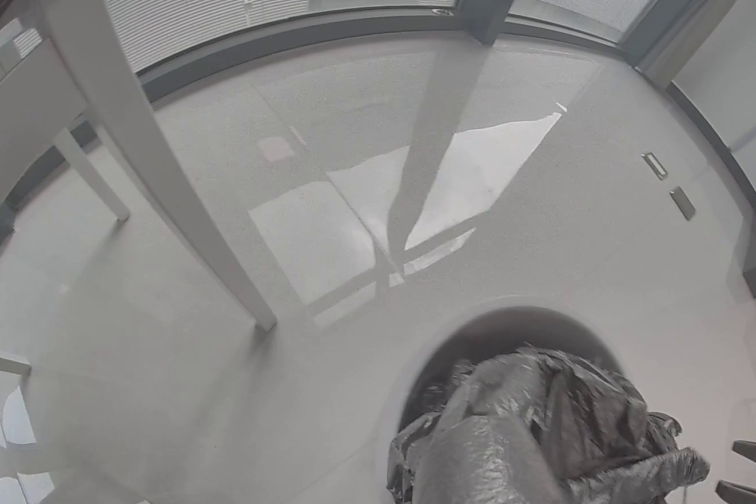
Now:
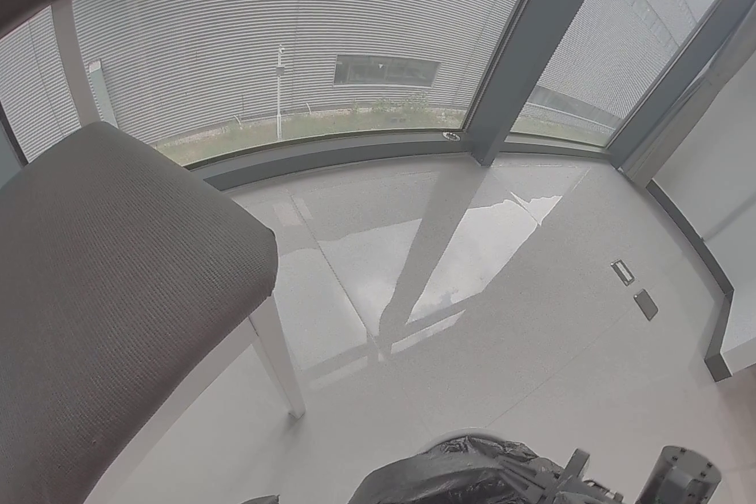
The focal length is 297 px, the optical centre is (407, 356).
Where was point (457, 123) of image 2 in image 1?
[449, 0]
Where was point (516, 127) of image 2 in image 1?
[519, 12]
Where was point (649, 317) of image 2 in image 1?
[688, 217]
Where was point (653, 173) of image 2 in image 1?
[673, 75]
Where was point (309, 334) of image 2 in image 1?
[280, 226]
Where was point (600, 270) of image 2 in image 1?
[630, 162]
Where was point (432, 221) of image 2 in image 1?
[430, 96]
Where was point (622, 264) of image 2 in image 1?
[653, 156]
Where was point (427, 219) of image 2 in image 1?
[424, 94]
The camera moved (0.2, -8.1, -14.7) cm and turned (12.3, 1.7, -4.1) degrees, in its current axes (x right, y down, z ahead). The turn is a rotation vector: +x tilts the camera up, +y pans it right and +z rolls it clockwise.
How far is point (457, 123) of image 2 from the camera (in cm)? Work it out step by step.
In image 1: (449, 0)
Lens distortion: too large to triangulate
Estimated depth ≈ 100.0 cm
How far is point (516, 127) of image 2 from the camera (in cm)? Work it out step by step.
In image 1: (519, 12)
Lens distortion: too large to triangulate
Estimated depth ≈ 112.8 cm
